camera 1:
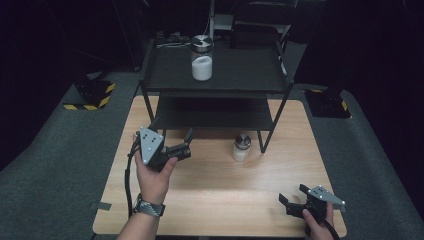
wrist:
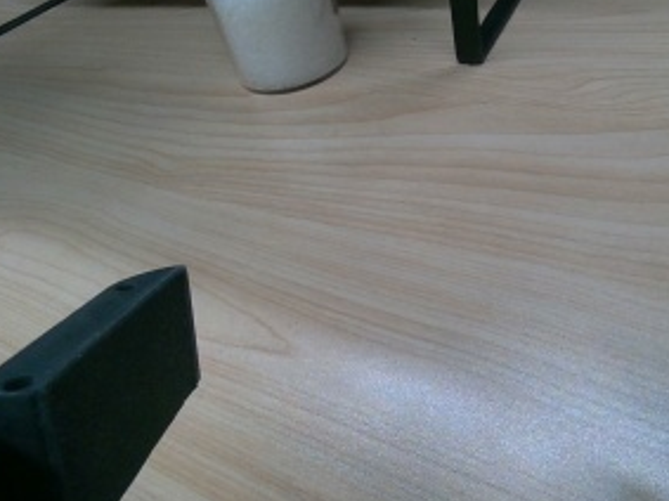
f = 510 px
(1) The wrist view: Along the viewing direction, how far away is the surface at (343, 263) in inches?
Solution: 8.4 inches.
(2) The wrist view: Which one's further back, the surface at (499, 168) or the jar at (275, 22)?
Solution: The jar at (275, 22).
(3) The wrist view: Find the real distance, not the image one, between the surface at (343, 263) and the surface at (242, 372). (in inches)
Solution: 2.3 inches.
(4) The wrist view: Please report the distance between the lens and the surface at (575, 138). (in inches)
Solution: 9.1 inches.
